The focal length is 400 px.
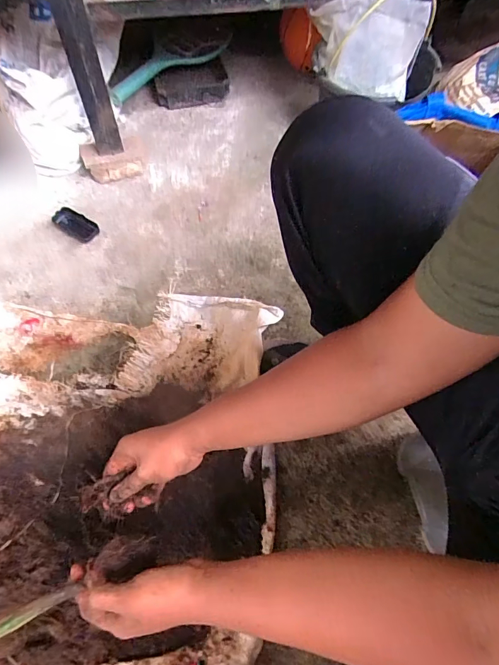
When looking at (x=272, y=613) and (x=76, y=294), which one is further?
(x=76, y=294)

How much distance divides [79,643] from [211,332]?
0.518 metres

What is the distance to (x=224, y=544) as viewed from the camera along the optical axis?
604mm

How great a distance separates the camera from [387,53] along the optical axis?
77.3 centimetres

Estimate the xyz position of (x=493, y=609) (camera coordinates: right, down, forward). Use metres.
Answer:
(0.173, 0.196, 0.276)

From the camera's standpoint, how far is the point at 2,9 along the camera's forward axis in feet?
2.732

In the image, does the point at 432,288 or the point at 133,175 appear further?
the point at 133,175

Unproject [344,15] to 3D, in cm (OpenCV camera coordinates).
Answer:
(17.7, -59.3, 76.3)

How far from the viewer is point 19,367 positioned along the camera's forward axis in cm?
75.0

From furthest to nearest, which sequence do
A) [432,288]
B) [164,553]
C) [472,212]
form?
[164,553] → [432,288] → [472,212]

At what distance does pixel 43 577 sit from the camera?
1.863 ft

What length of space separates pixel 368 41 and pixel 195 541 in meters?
0.934

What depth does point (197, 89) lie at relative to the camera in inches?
41.65

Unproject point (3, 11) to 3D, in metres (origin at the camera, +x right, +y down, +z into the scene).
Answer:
(-0.505, -0.657, 0.835)

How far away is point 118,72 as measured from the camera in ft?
3.214

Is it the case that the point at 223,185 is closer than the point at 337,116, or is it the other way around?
the point at 337,116

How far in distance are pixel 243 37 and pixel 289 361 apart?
3.415ft

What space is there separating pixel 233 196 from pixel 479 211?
29.20 inches

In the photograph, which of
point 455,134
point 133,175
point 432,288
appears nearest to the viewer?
point 432,288

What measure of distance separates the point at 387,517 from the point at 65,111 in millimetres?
1015

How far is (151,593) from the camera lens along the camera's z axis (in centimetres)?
36.1

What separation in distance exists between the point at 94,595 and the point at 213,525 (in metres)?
0.280

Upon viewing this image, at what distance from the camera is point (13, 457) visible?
674mm
